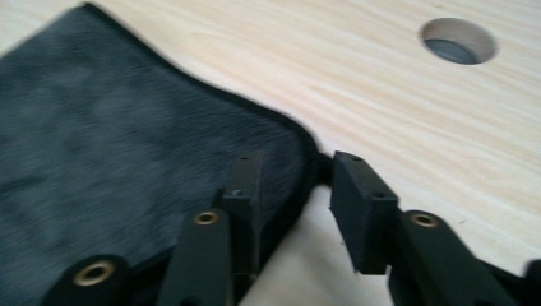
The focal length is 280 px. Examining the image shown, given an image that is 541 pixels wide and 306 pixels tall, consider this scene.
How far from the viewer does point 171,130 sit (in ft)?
0.505

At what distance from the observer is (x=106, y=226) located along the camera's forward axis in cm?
12.8

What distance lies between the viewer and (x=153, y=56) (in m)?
0.177

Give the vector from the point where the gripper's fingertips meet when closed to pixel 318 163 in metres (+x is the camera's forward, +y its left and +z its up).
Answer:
(0.023, -0.015, 0.001)

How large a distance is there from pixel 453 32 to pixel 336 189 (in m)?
0.187

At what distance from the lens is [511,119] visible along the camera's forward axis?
6.25 inches

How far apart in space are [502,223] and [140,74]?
0.691 ft

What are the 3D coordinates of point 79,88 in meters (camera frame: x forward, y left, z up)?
(0.167, 0.115, 0.039)

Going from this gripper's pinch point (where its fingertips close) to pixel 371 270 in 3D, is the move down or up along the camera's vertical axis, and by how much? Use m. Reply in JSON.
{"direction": "down", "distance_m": 0.026}

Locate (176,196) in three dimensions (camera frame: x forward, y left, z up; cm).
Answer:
(13.5, 4.5, -2.2)

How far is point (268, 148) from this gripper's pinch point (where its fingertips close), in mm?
37

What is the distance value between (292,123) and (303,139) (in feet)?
0.040

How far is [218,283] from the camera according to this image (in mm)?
50

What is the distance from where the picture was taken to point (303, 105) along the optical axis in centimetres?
16.7

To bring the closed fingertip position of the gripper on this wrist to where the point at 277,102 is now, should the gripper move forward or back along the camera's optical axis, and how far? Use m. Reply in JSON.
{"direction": "forward", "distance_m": 0.056}

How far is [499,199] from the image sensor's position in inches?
5.32

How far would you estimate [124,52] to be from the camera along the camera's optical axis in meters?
0.176

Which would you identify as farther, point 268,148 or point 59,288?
point 268,148

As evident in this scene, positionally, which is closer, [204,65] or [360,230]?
[360,230]

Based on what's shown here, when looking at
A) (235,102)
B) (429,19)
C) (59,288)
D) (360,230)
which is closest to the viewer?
(59,288)

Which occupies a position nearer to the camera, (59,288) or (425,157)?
(59,288)

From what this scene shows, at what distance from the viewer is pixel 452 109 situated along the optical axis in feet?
0.537

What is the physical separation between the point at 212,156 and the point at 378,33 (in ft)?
0.490

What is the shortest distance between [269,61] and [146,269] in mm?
154

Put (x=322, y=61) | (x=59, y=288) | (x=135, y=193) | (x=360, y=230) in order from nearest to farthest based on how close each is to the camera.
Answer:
(x=59, y=288), (x=360, y=230), (x=135, y=193), (x=322, y=61)

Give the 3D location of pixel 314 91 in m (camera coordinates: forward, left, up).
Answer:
(0.173, -0.028, 0.038)

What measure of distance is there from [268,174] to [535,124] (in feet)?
0.511
